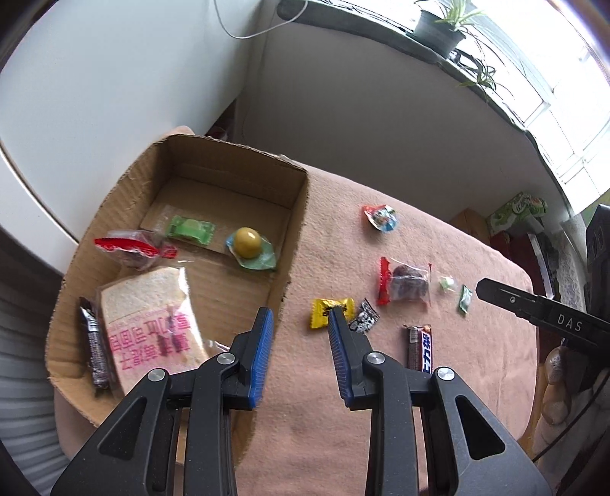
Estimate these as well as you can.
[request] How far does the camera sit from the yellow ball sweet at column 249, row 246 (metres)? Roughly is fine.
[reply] I'd estimate 0.21 meters.
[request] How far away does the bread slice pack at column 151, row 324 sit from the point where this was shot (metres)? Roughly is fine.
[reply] About 0.14 meters from the camera.
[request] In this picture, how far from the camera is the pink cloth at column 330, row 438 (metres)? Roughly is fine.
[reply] About 0.17 meters from the camera.
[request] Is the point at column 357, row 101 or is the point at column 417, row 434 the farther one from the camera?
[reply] The point at column 357, row 101 sits farther back.
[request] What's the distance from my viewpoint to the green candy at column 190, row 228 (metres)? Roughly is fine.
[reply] The depth is 0.21 meters.
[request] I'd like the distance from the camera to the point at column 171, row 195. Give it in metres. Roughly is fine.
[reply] It's about 0.23 meters away.
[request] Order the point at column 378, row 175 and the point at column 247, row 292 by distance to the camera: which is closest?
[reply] the point at column 247, row 292
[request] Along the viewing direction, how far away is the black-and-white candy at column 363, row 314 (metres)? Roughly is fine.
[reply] It's about 0.22 meters away.
